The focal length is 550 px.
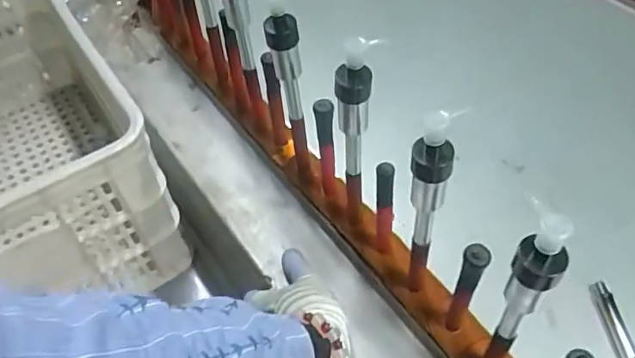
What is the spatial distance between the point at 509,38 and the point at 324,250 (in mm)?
641

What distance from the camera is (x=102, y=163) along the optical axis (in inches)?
23.35

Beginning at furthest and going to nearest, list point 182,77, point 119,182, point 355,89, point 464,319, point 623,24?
point 623,24, point 182,77, point 119,182, point 464,319, point 355,89

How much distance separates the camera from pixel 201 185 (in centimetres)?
69.8

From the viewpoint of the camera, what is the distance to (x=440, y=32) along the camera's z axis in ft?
3.489

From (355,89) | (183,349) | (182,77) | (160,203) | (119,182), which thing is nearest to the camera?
(183,349)

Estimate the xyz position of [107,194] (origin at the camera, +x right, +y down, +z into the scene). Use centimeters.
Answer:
(-23.9, 1.7, 63.0)

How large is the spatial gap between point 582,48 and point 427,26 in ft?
0.909

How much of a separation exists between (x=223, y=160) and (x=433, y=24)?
55.7cm

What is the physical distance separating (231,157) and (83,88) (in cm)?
45.2

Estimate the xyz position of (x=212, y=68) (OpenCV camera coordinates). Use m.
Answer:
(-0.150, -0.158, 0.791)

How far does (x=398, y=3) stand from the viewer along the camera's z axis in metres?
1.031

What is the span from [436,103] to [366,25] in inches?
8.44

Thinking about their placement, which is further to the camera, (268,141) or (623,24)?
(623,24)

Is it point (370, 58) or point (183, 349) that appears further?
point (370, 58)

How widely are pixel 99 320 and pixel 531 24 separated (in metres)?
0.921

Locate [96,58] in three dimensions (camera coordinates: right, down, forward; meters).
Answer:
(-0.282, -0.154, 0.706)

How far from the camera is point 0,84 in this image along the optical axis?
0.996 metres

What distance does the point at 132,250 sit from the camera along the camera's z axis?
0.723 meters

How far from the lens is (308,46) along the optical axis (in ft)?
3.520

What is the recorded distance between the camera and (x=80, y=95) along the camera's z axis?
1.032 metres

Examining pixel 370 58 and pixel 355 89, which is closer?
pixel 355 89

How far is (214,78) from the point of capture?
0.793 meters
